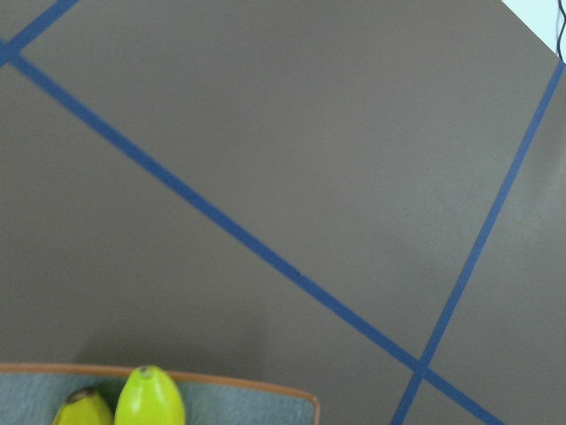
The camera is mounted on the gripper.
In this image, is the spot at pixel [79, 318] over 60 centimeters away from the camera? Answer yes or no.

No

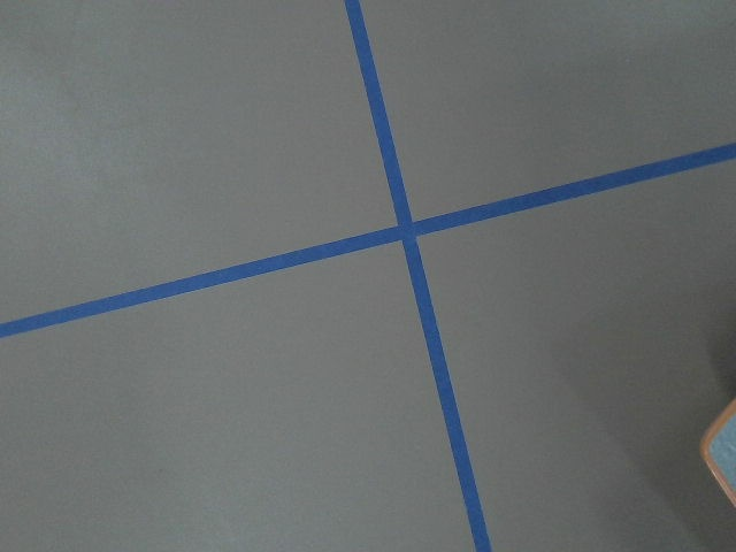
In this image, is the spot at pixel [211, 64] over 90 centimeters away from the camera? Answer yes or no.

No

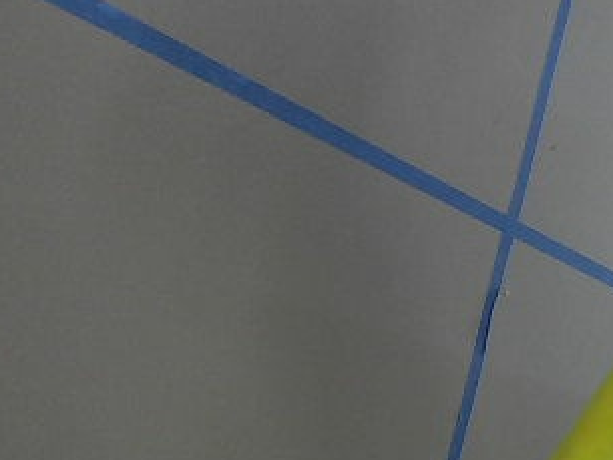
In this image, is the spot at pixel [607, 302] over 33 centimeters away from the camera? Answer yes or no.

Yes

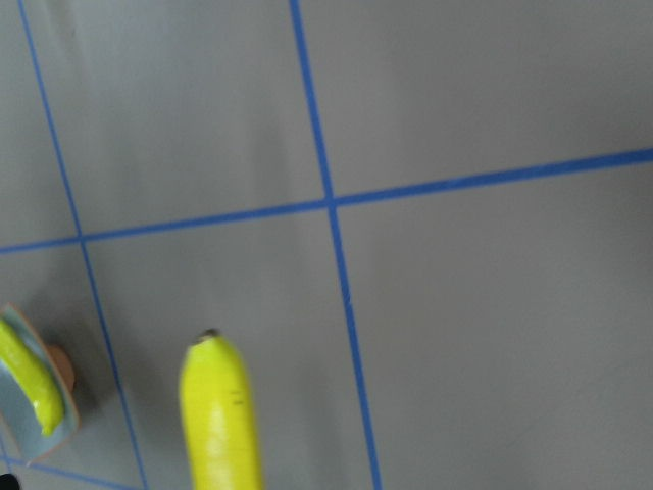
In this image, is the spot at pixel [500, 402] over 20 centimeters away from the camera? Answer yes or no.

Yes

